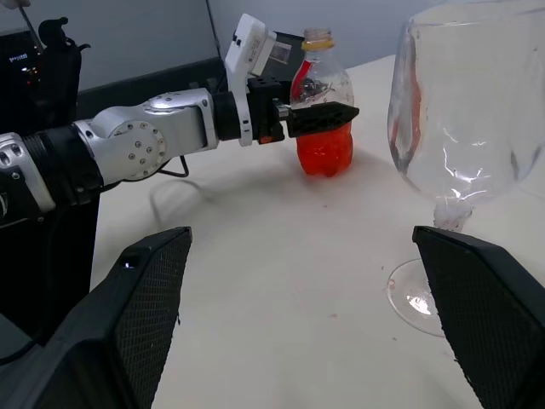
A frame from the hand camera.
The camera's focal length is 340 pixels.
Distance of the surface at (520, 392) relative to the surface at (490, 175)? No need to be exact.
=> 11 cm.
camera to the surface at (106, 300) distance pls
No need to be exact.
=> 6 cm.
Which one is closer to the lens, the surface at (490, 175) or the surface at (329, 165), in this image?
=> The surface at (490, 175).
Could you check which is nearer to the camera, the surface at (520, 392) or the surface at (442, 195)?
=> The surface at (520, 392).
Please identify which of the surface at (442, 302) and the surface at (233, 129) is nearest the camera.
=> The surface at (442, 302).
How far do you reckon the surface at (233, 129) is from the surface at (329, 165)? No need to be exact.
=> 11 cm.
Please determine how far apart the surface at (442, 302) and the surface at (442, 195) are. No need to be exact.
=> 9 cm.
